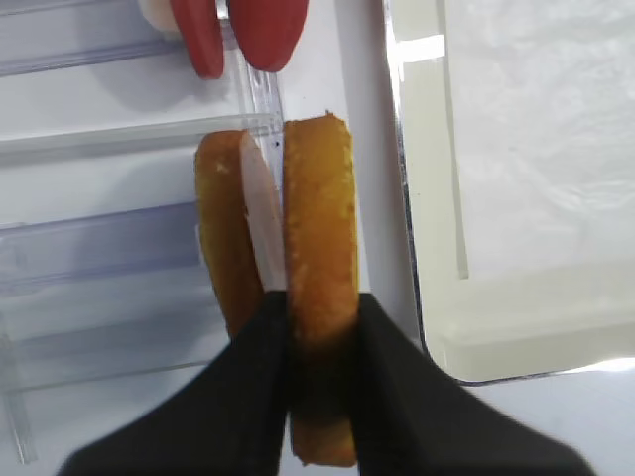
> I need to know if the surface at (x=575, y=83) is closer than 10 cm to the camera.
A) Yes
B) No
B
